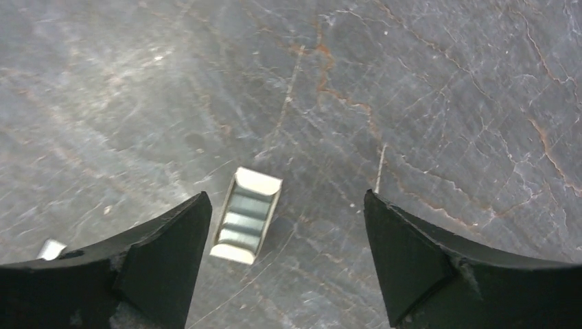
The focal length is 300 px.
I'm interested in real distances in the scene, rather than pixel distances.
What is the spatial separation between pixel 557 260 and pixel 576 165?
0.081 metres

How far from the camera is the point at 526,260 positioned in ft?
0.223

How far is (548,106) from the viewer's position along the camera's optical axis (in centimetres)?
22.2

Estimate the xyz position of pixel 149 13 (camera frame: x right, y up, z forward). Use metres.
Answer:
(-0.086, 0.094, 0.181)

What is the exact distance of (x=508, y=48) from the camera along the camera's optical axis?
21.1 centimetres

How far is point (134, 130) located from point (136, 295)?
142mm

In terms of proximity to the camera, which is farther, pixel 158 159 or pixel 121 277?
pixel 158 159

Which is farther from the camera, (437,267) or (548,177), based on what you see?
(548,177)

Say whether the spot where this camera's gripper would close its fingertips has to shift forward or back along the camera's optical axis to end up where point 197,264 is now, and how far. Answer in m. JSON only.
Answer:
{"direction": "back", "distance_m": 0.023}

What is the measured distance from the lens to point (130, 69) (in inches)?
7.29

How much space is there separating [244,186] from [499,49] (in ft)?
0.671

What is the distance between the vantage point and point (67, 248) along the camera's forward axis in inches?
7.87

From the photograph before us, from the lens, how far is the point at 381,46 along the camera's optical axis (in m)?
0.200

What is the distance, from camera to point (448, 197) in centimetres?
22.6

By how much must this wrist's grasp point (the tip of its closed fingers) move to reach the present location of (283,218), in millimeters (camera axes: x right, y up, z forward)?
(-3, -21, 64)

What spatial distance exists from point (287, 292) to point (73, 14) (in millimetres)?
231

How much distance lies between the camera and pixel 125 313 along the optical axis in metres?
0.072

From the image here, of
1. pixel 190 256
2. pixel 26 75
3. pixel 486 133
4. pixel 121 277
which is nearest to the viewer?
pixel 121 277

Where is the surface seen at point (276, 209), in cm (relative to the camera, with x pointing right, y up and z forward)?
(-0.9, -3.1, 21.2)

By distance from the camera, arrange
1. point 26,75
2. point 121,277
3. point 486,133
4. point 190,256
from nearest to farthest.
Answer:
point 121,277 → point 190,256 → point 26,75 → point 486,133

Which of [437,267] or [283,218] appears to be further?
[283,218]

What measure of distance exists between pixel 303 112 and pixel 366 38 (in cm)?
6.5

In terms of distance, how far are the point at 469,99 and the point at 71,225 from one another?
29.2 cm

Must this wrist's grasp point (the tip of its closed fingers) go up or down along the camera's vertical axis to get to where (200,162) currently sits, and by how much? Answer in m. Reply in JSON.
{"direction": "up", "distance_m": 0.019}

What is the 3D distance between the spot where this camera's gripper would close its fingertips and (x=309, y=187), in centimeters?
6.5

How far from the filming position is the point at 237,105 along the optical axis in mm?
196

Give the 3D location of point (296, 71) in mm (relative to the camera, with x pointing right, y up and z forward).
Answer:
(5, 62, 197)
